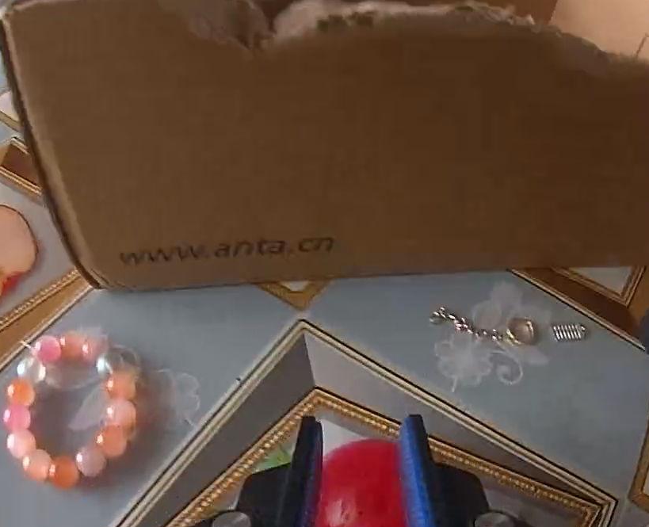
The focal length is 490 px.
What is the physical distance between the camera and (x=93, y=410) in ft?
0.472

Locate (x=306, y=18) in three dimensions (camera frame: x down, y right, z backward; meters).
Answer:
(-0.060, -0.005, -0.108)

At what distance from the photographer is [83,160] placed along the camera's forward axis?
128 mm

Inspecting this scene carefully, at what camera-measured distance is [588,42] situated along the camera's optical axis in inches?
4.55

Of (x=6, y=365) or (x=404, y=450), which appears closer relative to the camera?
(x=404, y=450)

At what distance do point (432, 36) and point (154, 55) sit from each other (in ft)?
0.227

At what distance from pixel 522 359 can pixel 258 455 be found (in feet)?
0.339

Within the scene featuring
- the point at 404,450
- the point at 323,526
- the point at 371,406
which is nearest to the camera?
the point at 404,450

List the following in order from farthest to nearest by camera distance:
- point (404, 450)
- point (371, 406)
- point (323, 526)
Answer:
point (371, 406), point (323, 526), point (404, 450)

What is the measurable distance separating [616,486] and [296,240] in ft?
0.476

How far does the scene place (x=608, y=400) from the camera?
6.34 inches

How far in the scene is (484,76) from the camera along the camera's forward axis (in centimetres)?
12.4

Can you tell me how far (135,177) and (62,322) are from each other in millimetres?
70

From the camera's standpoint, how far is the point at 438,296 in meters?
0.188

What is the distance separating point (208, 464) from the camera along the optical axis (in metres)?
0.137

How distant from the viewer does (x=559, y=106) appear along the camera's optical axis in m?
0.134

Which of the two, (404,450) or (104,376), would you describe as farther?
(104,376)

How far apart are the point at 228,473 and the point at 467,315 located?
10.7 centimetres

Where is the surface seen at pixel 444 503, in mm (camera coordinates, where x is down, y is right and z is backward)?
(44, 22, -81)

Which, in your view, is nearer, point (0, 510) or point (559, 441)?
point (0, 510)

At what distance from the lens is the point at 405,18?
0.109m

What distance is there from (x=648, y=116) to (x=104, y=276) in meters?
0.203

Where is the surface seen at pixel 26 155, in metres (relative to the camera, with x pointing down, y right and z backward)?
(-0.063, -0.164, -0.228)
